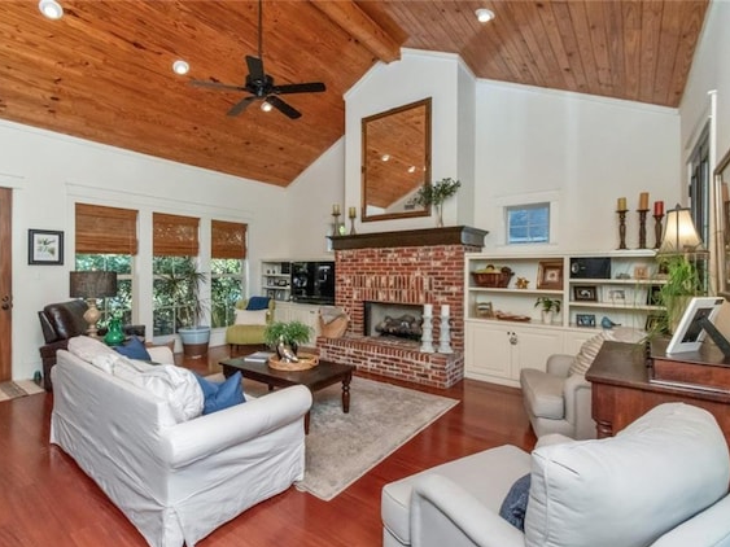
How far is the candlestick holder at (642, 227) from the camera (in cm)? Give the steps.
Opposite edges: (642, 209), (642, 249)
Real size ≈ 39.1 cm
Size in the image = 249 − 209 = 40 px
Focal length ≈ 390 px
Distance from the camera = focal length × real size / size in the image = 390 × 39.1 / 40 = 381.2 cm
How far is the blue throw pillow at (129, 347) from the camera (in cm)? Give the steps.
Opposite edges: (112, 347), (149, 353)
Real size ≈ 28.4 cm
Size in the image = √((149 − 112)² + (353 − 347)²) = 37 px
Distance from the camera = focal length × real size / size in the image = 390 × 28.4 / 37 = 299.4 cm
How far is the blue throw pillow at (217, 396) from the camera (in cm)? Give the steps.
Opposite edges: (202, 394), (243, 387)
Real size ≈ 22.5 cm
Size in the image = √((243 − 202)² + (394 − 387)²) = 42 px
Distance from the camera = focal length × real size / size in the image = 390 × 22.5 / 42 = 208.9 cm
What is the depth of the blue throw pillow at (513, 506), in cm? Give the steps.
Opposite edges: (528, 473), (519, 530)
Real size ≈ 18.3 cm
Size in the image = √((528 − 519)² + (530 − 473)²) = 58 px
Distance from the camera = focal length × real size / size in the image = 390 × 18.3 / 58 = 123.1 cm
